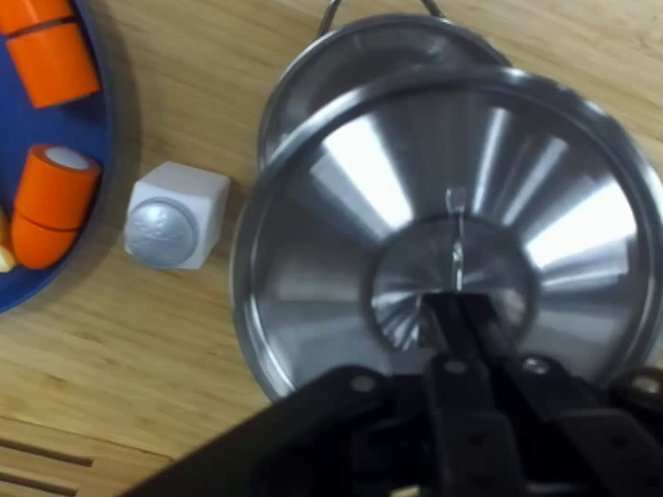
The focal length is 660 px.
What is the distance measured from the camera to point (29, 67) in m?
0.296

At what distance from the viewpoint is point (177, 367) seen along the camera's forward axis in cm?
38.9

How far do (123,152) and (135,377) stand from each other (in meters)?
0.136

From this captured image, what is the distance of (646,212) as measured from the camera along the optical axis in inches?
7.12

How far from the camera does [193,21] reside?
31.4 cm

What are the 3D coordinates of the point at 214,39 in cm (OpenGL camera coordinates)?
(-5.5, 9.9, -31.6)

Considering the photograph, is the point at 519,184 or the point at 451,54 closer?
the point at 519,184

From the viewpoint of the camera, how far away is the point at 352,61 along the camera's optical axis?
26.5 cm

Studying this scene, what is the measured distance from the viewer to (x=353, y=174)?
0.187 metres

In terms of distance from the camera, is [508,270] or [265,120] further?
[265,120]

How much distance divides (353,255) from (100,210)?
19.6 cm

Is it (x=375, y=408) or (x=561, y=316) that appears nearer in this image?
(x=375, y=408)

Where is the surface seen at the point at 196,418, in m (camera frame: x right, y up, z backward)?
(-0.082, -0.103, -0.402)

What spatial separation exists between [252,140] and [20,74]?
0.107 m

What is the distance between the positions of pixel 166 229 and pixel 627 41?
228mm

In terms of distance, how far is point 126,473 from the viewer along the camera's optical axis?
0.387 m

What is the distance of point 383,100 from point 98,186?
196mm

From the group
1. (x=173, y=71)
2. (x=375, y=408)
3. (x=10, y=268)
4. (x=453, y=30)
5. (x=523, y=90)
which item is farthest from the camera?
(x=10, y=268)

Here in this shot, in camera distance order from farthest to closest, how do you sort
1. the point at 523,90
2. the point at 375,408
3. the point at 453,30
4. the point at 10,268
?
the point at 10,268
the point at 453,30
the point at 523,90
the point at 375,408

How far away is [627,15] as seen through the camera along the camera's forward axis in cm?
30.5

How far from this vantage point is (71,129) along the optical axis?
33.3 cm

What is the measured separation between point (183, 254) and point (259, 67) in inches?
3.91

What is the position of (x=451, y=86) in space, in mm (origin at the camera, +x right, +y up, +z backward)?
(33, 44, -180)
